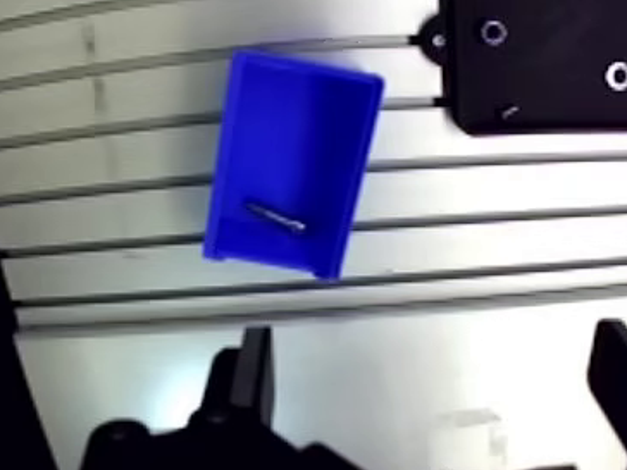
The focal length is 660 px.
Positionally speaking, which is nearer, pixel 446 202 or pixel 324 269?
pixel 324 269

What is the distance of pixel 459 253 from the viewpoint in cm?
55.5

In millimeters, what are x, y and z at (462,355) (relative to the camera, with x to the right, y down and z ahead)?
(135, 108, 581)

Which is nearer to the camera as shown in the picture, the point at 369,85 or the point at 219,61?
the point at 369,85

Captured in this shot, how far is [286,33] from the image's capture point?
48.9 cm

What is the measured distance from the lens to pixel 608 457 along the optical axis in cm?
63.0

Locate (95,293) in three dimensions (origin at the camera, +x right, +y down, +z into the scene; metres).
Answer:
(-0.194, 0.051, 0.565)

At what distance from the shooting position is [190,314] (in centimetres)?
57.4

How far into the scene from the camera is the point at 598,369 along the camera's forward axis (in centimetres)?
16.1

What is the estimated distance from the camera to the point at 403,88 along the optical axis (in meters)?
0.51

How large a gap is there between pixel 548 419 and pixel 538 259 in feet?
0.57

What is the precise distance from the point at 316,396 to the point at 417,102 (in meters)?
0.28

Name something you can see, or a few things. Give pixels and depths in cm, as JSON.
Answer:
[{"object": "small dark bolt", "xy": [276, 217], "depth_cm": 53.5}]

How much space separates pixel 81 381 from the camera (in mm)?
585

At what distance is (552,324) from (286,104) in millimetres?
307

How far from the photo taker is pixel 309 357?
1.893ft

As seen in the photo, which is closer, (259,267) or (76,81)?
(76,81)

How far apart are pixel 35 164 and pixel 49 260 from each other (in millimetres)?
88
